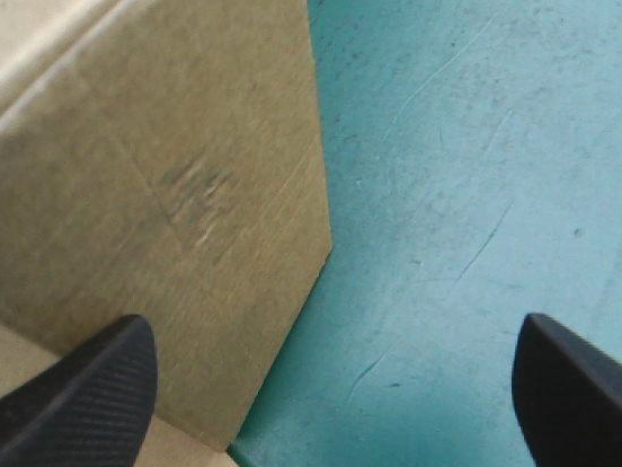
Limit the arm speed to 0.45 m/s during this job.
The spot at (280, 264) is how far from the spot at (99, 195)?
Straight line: 0.111 metres.
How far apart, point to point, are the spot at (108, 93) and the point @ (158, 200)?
The distance is about 0.030 metres.
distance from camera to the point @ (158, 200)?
The point @ (158, 200) sits about 0.113 metres away.
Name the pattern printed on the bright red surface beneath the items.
The surface is teal, not red, and has no printed pattern, only scuffs.
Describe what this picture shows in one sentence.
A brown cardboard box sits on a scuffed teal surface, with two dark gripper fingertips showing at the lower corners.
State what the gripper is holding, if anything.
Nothing; it looks empty.
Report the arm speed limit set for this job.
0.45 m/s
